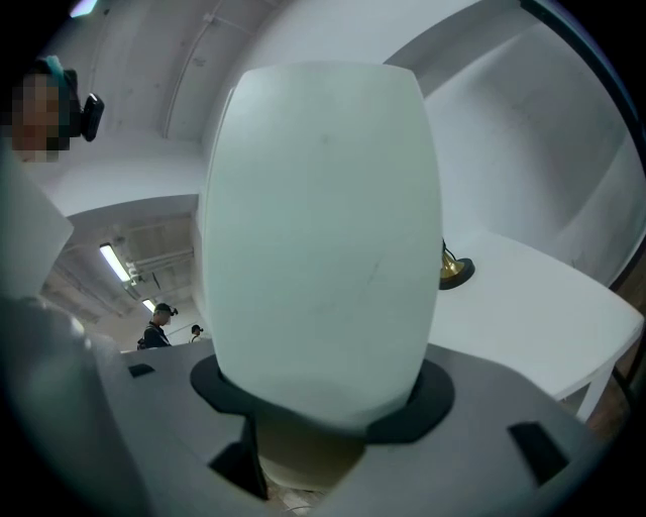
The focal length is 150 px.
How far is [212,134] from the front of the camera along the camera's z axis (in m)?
1.078

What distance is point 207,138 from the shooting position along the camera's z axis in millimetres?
1163

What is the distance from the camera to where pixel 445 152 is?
1.427ft

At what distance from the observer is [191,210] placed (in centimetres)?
114.6

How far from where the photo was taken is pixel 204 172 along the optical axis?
119.6 cm

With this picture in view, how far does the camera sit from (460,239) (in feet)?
1.605

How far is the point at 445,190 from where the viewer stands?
1.572 feet

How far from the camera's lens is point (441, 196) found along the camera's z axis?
1.620 feet

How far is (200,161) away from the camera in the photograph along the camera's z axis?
1220 millimetres
